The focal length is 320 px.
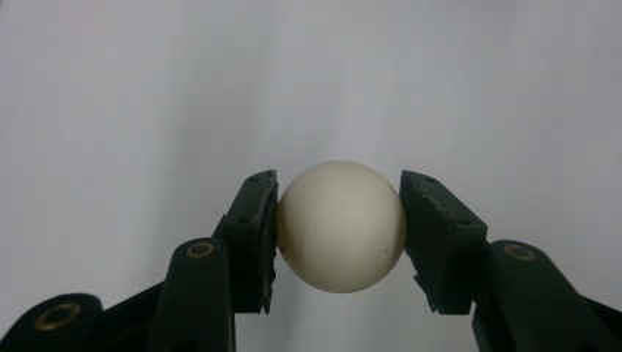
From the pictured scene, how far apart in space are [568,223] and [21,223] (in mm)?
385

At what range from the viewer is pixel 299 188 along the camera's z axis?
8.6 centimetres

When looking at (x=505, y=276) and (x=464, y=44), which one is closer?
(x=505, y=276)

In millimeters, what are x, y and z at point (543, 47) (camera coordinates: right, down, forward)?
(153, -85, 208)

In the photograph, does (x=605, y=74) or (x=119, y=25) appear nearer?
(x=605, y=74)

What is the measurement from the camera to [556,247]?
0.196m

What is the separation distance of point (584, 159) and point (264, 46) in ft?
0.738

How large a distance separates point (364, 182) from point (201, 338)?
54 millimetres

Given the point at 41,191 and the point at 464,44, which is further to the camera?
the point at 41,191

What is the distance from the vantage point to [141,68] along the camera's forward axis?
0.242 metres

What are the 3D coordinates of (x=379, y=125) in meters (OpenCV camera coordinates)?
(0.046, -0.035, 0.217)

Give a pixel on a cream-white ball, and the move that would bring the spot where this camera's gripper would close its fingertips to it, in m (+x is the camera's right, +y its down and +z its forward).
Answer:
(342, 226), offset (-0.002, 0.005, -0.037)

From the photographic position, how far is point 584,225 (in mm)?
195

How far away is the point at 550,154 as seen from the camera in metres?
0.201

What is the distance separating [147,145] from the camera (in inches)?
9.28

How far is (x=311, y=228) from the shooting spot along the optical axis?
0.078 meters

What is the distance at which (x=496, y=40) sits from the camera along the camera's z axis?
0.213 meters
